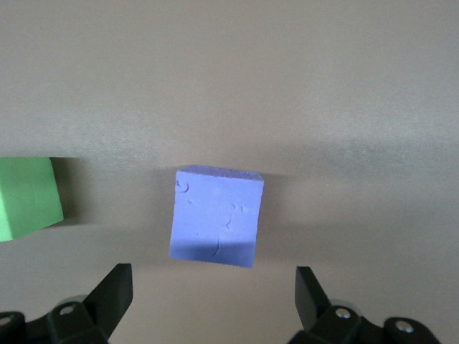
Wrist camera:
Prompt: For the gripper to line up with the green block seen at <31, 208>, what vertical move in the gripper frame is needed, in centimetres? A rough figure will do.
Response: 3 up

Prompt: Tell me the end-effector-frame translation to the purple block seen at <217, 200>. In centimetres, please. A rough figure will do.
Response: 0 to the right, 4 up, 3 forward

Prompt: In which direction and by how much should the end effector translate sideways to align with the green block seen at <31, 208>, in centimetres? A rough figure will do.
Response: 15 to the left

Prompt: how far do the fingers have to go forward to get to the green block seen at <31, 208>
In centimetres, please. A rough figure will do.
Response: 5

